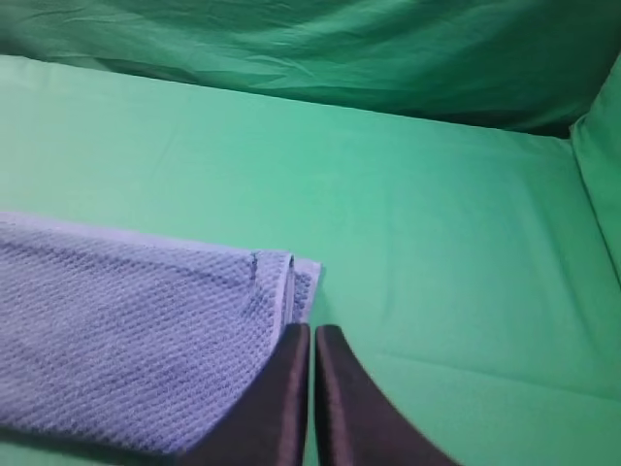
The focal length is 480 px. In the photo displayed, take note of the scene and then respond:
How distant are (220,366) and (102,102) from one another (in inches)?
17.72

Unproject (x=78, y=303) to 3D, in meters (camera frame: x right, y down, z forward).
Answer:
(-0.223, 0.079, 0.466)

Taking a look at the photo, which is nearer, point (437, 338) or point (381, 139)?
point (437, 338)

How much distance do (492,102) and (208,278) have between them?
0.451m

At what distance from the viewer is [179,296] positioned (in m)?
0.467

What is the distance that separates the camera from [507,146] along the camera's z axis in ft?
2.108

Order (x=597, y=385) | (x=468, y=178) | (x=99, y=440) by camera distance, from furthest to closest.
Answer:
1. (x=468, y=178)
2. (x=597, y=385)
3. (x=99, y=440)

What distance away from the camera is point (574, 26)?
1.829ft

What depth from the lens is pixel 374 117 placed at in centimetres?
67.5

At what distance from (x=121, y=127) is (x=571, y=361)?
0.601m

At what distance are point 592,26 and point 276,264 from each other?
1.484ft

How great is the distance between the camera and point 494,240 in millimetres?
550

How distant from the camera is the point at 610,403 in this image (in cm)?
44.1

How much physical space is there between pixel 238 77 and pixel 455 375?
0.503m

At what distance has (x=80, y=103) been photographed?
2.247ft

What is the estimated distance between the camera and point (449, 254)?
1.763 feet

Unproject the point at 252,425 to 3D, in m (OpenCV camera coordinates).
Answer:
(-0.009, 0.032, 0.076)

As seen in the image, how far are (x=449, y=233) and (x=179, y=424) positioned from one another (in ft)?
1.138

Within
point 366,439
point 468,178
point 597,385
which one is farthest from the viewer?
point 468,178

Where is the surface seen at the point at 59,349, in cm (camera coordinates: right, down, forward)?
(-22.4, 11.5, 43.5)

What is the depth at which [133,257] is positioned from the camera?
48.7 centimetres

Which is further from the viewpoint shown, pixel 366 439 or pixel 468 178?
pixel 468 178

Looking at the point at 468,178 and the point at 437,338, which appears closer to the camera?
the point at 437,338
